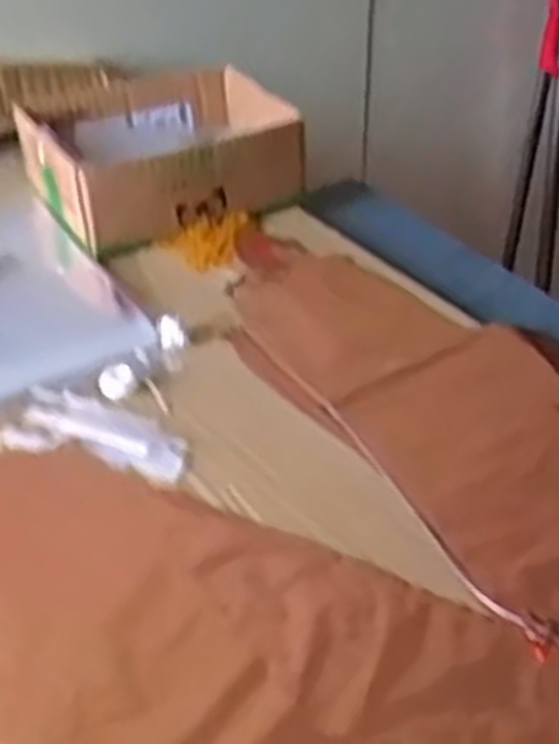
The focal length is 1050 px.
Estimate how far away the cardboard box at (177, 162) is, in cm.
82.9
